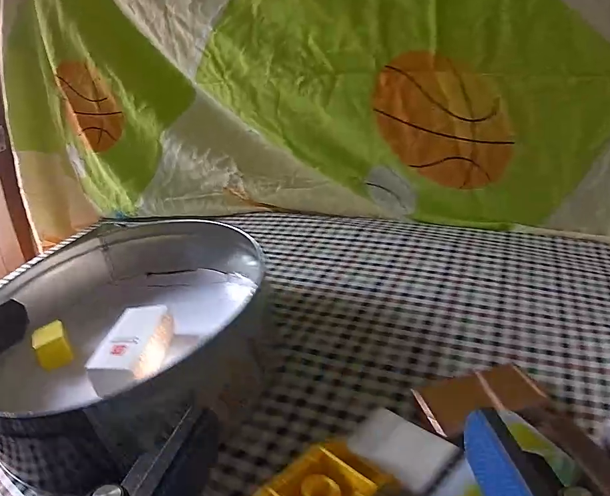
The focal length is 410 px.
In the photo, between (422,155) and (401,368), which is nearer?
(401,368)

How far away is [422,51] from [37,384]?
476mm

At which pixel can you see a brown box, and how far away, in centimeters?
(484, 395), 20.5 centimeters

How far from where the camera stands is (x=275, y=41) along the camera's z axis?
0.436 meters

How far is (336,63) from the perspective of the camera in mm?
425

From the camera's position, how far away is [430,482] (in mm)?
160

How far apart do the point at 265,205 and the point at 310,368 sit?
0.332m

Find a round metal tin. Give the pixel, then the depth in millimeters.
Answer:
(227,325), 211 millimeters

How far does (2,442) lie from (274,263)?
316 millimetres

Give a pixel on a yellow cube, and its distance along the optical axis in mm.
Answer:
(53, 346), 283 mm

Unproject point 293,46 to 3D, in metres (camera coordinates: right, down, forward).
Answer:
(-0.017, -0.233, 0.432)

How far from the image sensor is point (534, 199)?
41.8 centimetres

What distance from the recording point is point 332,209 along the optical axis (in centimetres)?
53.7

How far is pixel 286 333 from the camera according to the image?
0.312 m

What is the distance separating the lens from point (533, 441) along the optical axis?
15.2cm

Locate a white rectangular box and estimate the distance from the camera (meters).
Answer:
(131, 346), 0.261 meters

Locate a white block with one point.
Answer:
(408, 447)

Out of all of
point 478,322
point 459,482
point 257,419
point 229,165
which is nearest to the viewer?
point 459,482

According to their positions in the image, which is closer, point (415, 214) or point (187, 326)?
point (187, 326)

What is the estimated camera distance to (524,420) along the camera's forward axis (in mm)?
162

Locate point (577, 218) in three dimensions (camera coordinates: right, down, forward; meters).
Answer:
(0.317, -0.045, 0.406)

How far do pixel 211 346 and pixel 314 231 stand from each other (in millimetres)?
308
